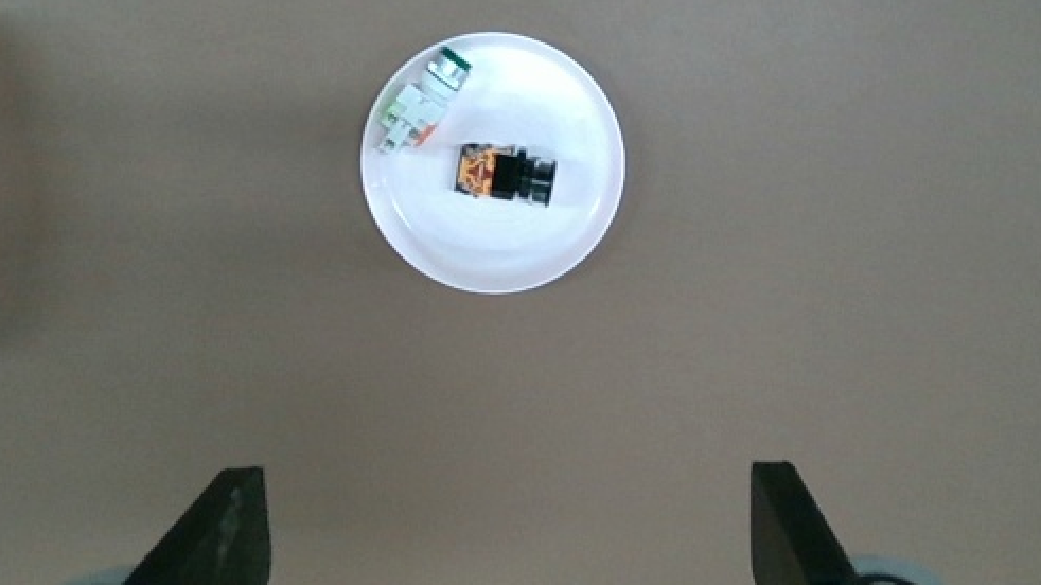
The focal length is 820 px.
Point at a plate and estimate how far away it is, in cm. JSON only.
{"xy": [526, 94], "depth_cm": 58.1}
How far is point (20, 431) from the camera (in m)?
0.619
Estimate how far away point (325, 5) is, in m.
0.575
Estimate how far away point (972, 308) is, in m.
0.607
